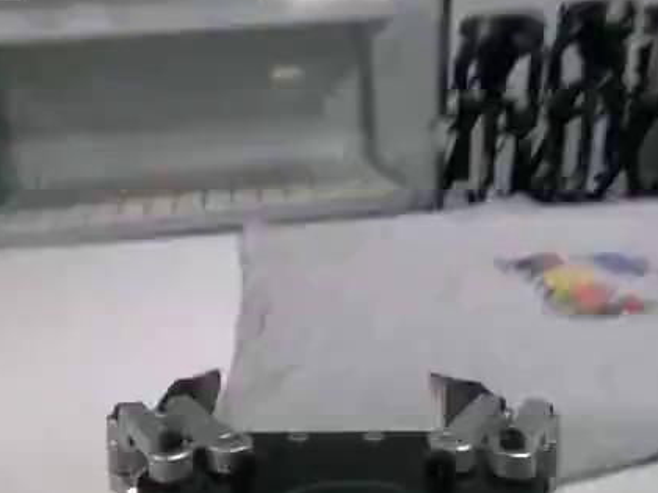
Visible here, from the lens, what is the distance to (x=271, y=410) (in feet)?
1.078

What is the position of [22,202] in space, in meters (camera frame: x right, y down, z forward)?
(-0.703, -0.101, 1.139)

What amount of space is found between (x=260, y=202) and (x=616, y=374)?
2.570 feet

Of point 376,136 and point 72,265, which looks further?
point 376,136

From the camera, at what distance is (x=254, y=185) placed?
1160 millimetres

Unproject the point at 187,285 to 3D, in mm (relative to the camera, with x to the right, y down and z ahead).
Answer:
(-146, 40, 522)

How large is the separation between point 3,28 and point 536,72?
989mm

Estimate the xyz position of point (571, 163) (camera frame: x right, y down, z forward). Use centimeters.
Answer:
(58.7, -20.2, 130.2)

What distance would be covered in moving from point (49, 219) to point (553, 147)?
1.139 metres

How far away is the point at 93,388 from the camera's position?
0.356 m

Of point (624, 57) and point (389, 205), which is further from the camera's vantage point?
point (624, 57)

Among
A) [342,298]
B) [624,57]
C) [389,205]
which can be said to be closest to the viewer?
[342,298]

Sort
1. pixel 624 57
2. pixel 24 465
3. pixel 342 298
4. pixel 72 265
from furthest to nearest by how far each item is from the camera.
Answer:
pixel 624 57, pixel 72 265, pixel 342 298, pixel 24 465

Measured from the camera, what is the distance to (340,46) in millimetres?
1320

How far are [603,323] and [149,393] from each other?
352 millimetres

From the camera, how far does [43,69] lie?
1.194 metres

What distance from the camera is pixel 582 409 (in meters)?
0.322

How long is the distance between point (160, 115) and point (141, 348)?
1.004 m

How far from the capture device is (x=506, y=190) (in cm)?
117.9

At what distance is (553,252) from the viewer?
56.0 cm

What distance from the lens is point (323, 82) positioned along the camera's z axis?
1.339 metres

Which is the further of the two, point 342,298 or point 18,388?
point 342,298

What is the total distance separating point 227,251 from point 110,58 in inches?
33.98
